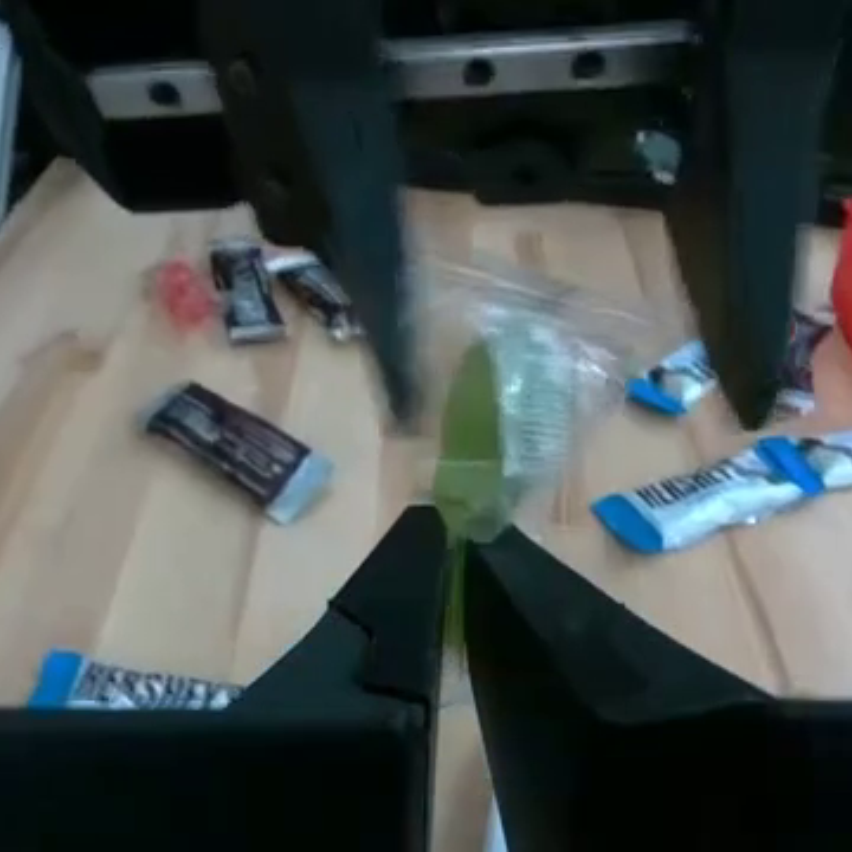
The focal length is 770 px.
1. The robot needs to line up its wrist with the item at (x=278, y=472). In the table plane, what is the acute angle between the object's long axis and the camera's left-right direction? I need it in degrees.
32
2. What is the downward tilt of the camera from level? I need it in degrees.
42
